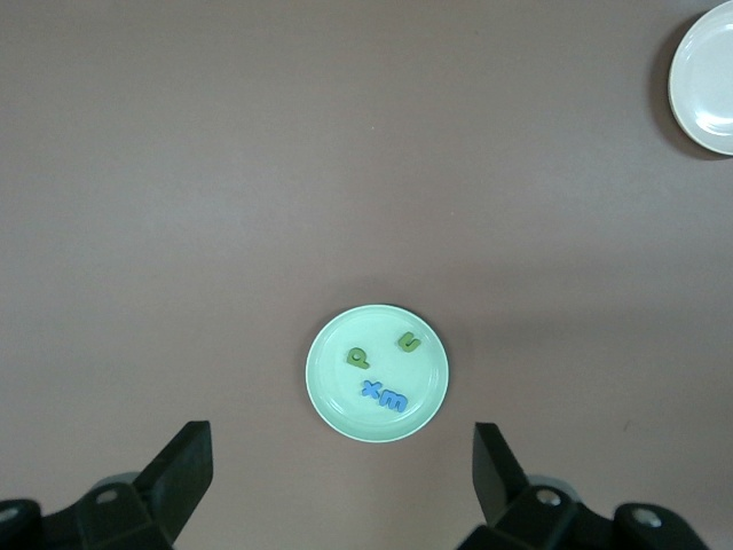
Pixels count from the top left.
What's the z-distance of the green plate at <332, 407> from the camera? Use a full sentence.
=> The green plate at <332, 407> is at a depth of 0.643 m.
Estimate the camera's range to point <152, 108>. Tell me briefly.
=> Judging by eye, point <152, 108> is 0.605 m from the camera.
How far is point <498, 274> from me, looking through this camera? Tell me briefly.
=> The distance from the camera to point <498, 274> is 0.630 m.
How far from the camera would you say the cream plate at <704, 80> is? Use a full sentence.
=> From the viewpoint of this photo, the cream plate at <704, 80> is 0.591 m away.
